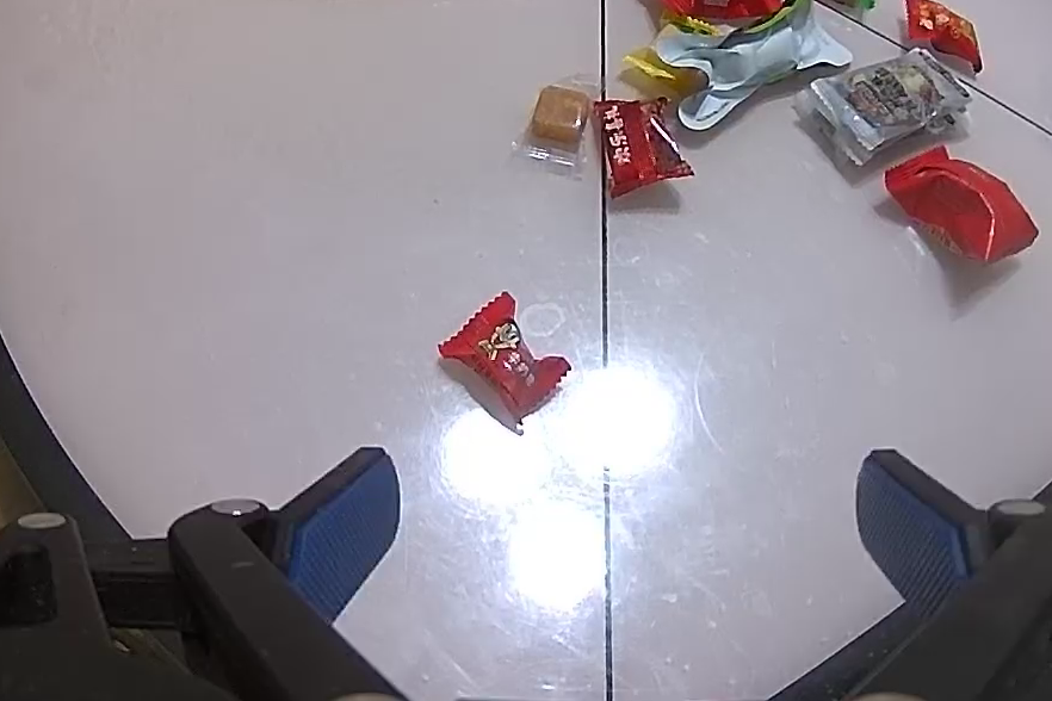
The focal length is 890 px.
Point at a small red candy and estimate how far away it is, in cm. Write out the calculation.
Position in the image: (503, 358)
Edge pixels: (467, 320), (546, 402)
Span in the image = sqrt((546 - 467)^2 + (402 - 320)^2) = 114 px
Physical span ≈ 4.0 cm
Depth = focal length * physical span / span in the image = 890 * 4.0 / 114 = 31.2 cm
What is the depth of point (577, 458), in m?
0.302
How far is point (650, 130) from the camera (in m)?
0.368
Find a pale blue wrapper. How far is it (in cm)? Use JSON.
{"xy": [748, 62], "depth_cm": 39.3}
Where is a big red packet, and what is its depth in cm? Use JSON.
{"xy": [963, 205], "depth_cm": 36.6}
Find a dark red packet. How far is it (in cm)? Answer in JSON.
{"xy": [641, 146], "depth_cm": 36.4}
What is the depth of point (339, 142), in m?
0.354
